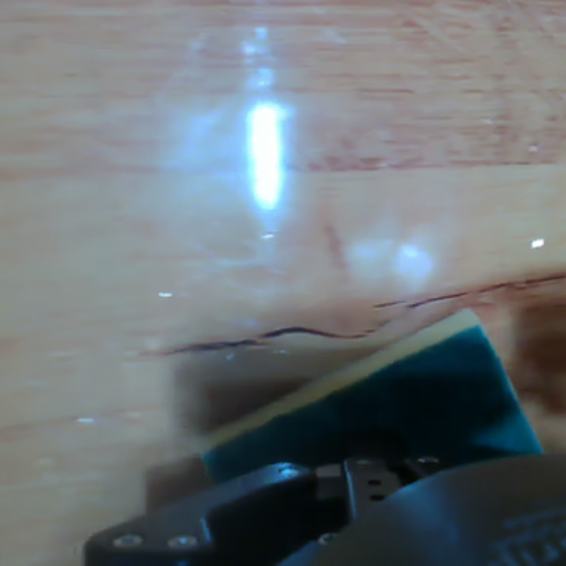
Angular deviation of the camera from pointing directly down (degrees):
5
